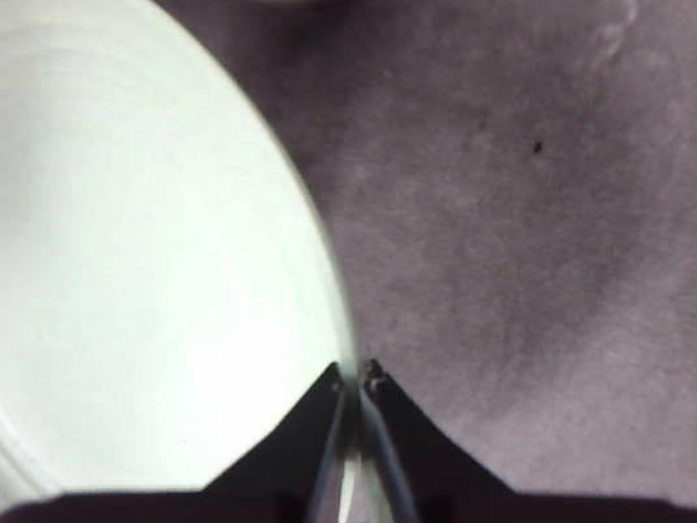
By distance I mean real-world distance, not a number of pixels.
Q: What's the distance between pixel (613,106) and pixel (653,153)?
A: 0.9 in.
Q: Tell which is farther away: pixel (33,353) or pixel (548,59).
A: Pixel (548,59).
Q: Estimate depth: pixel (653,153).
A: 8.8 in.
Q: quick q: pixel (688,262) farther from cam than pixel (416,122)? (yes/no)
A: No.
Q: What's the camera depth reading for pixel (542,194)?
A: 9.4 in.
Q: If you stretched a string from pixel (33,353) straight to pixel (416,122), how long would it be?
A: 6.8 in.
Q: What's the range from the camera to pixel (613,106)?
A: 9.0 in.
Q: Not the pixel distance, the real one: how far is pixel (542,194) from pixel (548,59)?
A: 2.1 in.
